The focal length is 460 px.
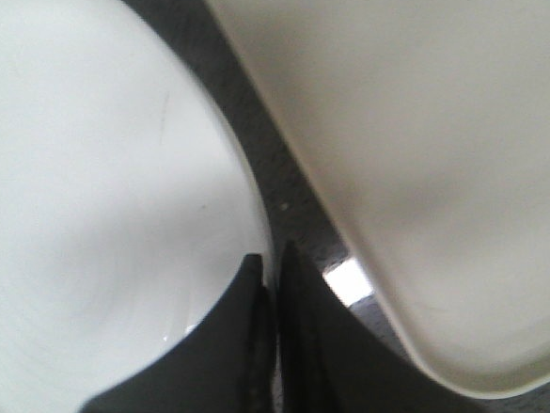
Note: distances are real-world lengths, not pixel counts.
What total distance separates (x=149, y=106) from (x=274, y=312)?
7.2cm

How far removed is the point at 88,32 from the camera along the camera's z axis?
0.449ft

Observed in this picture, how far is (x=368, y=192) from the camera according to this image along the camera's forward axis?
0.20 metres

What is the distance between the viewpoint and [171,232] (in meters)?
0.15

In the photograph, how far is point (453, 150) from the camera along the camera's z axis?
0.19 m

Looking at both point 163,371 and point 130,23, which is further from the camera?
point 130,23

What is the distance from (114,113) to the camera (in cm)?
14.2

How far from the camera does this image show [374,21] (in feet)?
0.62

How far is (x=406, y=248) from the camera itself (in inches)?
7.89

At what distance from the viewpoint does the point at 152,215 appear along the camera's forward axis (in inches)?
5.76

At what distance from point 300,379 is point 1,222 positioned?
0.12 meters

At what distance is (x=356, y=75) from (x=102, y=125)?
0.11 meters

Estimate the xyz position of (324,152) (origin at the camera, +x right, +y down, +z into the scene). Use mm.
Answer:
(22, -24, 204)

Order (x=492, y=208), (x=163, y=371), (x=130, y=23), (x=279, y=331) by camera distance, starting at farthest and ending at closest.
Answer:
1. (x=492, y=208)
2. (x=130, y=23)
3. (x=279, y=331)
4. (x=163, y=371)

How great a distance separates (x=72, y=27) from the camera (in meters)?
0.14

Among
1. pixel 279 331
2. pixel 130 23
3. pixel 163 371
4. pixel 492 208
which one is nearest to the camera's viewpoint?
pixel 163 371

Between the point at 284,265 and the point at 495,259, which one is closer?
the point at 284,265

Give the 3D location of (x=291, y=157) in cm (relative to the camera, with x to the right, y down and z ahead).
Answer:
(0.8, -2.2, 21.1)

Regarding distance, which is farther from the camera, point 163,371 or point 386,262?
point 386,262

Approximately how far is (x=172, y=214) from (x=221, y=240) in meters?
0.02

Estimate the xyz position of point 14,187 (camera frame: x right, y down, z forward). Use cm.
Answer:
(-8.5, -0.6, 15.2)

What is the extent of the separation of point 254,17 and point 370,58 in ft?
0.18

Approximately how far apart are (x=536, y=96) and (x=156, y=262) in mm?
157
